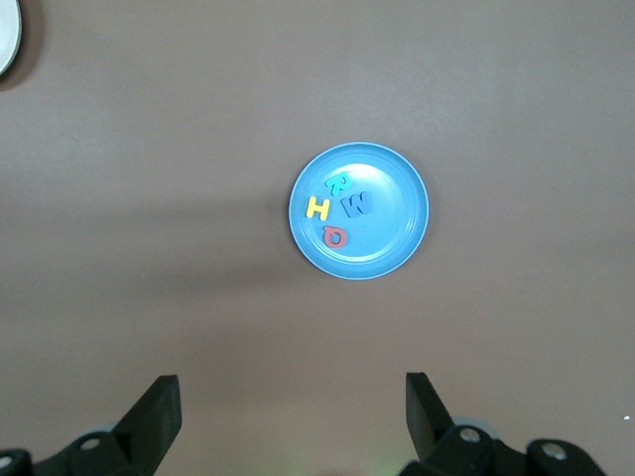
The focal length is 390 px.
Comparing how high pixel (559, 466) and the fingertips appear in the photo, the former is lower.
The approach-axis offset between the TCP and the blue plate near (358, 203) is 0.401 m.
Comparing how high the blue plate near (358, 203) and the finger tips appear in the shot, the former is higher.
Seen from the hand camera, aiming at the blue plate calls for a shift up.
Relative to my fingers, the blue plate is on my right.
